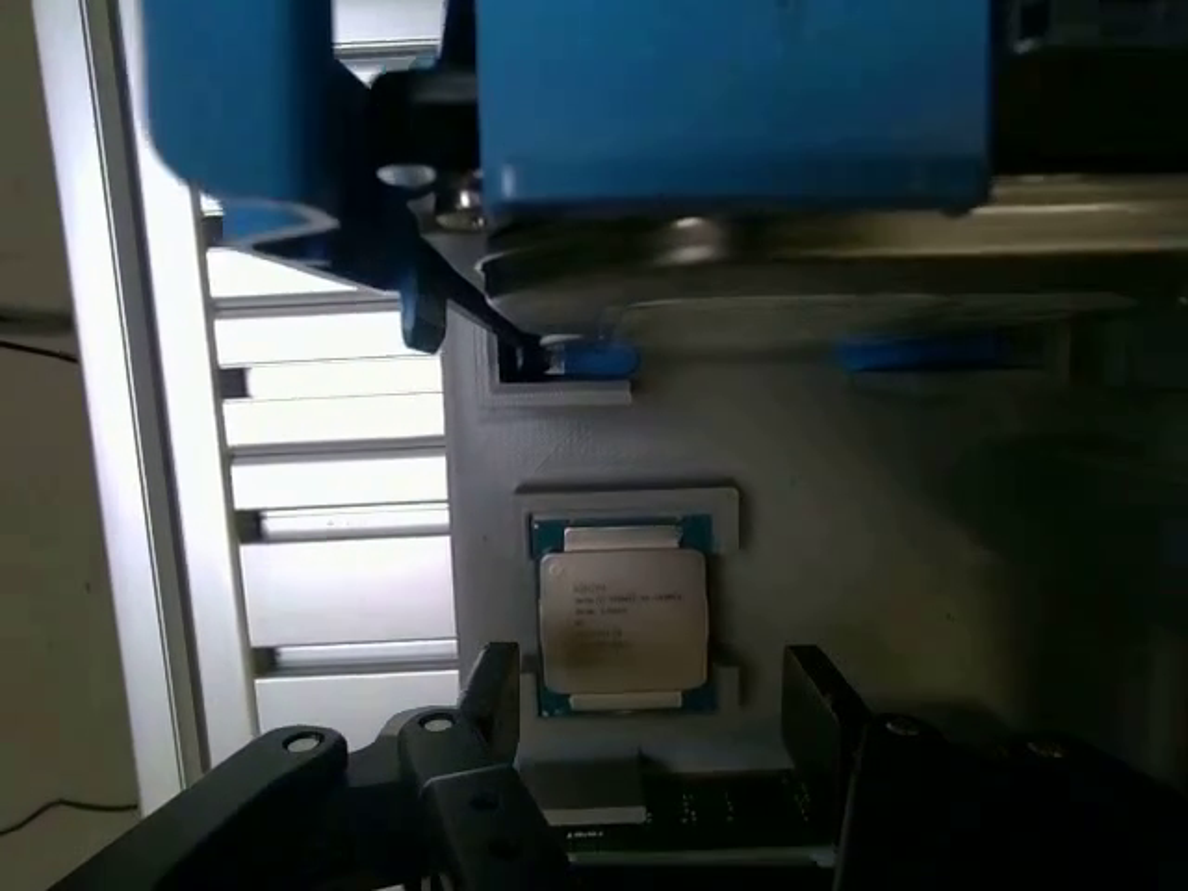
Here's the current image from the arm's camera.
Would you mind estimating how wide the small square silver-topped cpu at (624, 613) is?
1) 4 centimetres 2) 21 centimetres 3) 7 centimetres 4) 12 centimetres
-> 1) 4 centimetres
